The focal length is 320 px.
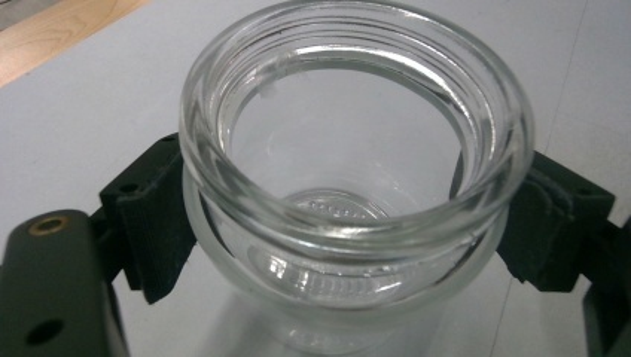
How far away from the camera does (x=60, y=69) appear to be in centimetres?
21.0

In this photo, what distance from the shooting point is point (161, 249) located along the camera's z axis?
0.077m

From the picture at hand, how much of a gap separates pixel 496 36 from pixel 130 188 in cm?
26.7

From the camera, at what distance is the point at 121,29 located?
0.773ft

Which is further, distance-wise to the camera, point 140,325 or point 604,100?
point 604,100

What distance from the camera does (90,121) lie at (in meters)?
0.187

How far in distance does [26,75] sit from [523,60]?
1.092ft

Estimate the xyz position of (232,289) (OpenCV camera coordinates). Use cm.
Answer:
(-3.5, 4.7, 13.7)

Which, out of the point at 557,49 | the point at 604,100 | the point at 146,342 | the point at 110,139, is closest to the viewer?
the point at 146,342

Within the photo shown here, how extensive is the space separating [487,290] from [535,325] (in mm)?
21

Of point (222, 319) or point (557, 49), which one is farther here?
point (557, 49)

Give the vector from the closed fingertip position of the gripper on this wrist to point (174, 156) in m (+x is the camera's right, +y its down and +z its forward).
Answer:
(-0.041, -0.001, -0.024)

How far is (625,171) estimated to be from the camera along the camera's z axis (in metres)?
0.175

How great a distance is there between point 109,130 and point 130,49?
74mm

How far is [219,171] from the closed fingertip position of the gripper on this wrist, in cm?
4.0

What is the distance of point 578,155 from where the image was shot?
0.180 m

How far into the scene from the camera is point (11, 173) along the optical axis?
0.545ft

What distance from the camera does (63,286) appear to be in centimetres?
5.4

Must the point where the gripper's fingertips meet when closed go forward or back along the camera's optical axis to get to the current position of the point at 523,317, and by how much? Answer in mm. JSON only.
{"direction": "forward", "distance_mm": 25}

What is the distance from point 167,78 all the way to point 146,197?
0.165 m

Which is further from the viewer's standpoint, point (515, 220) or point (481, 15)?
point (481, 15)

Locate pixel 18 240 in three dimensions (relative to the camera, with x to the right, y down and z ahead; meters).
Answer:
(-0.058, 0.012, 0.063)

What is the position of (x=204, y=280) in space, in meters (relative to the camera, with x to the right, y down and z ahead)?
(-0.048, 0.044, 0.138)

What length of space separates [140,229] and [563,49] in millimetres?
293

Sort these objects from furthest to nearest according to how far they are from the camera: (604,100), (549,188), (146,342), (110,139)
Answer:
(604,100) > (110,139) > (146,342) > (549,188)

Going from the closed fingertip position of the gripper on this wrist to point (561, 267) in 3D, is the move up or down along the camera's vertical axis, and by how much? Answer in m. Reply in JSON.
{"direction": "down", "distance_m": 0.025}

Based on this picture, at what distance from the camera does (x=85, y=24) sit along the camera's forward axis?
26.5cm
